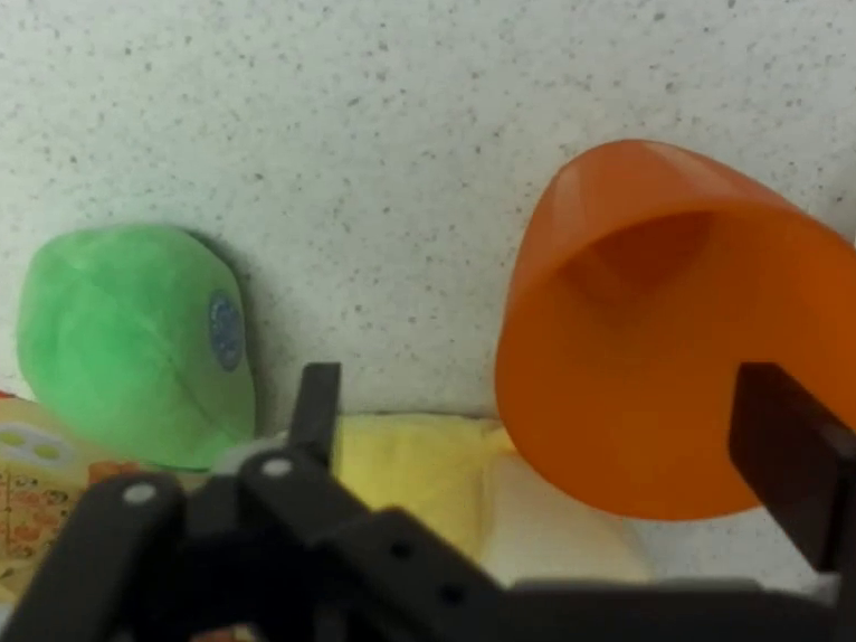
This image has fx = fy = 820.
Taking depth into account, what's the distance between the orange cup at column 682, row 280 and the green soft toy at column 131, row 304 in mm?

144

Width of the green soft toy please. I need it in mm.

62

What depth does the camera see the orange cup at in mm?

216

